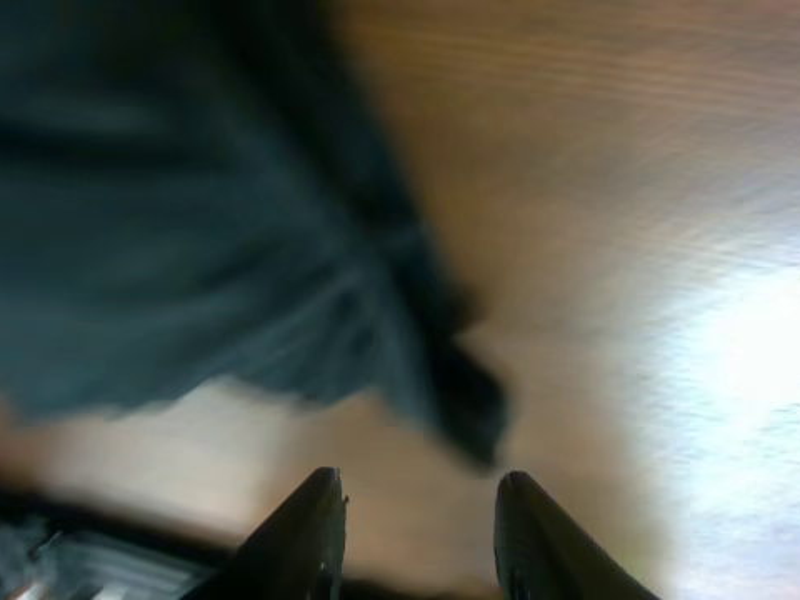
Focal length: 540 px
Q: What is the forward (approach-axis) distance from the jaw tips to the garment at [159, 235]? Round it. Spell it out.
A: Five inches
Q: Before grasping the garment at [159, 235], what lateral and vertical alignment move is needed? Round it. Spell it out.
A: Left: four inches and up: zero inches
